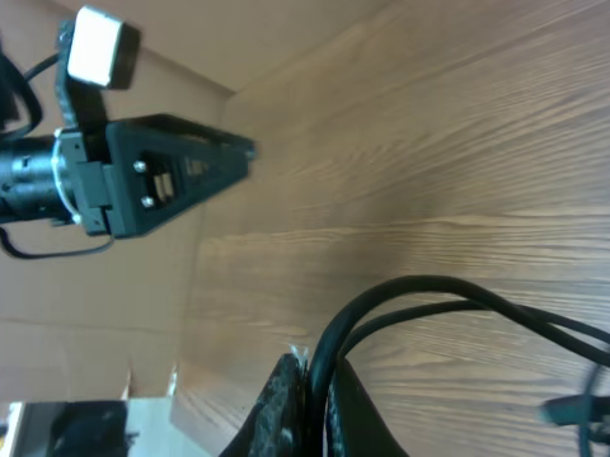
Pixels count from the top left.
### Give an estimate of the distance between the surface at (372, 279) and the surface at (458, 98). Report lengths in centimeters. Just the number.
26.4

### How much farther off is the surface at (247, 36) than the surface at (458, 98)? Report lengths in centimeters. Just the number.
30.5

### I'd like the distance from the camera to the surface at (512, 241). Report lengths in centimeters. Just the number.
42.6

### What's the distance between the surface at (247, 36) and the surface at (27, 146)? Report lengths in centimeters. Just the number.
65.0

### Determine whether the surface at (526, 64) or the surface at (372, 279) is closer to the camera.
surface at (526, 64)

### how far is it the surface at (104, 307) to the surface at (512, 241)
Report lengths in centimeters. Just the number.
81.9

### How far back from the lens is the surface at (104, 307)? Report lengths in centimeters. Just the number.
90.2

